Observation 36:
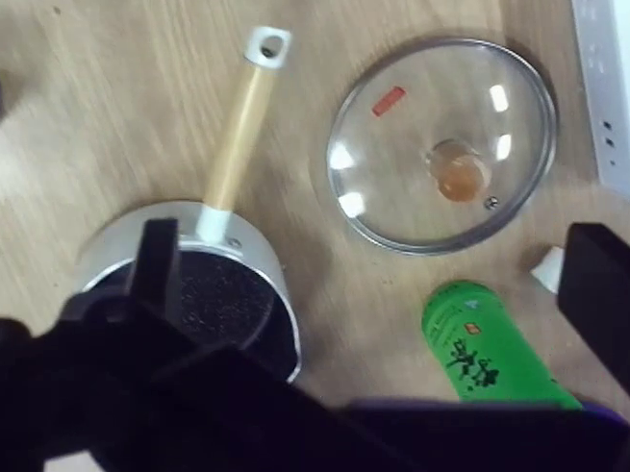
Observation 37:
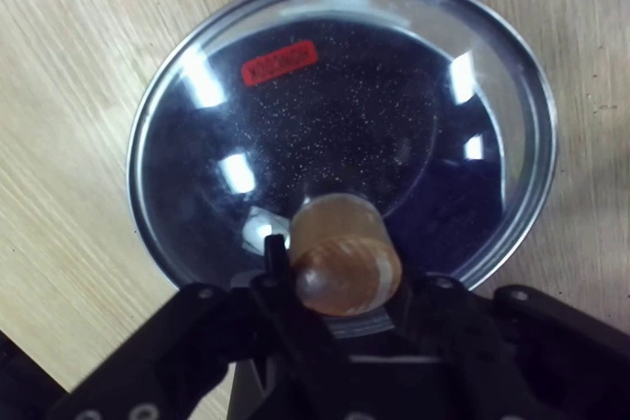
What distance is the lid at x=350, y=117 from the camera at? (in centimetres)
17 cm
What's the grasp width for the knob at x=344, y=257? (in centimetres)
3 cm
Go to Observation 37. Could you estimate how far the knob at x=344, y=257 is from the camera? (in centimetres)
14 cm
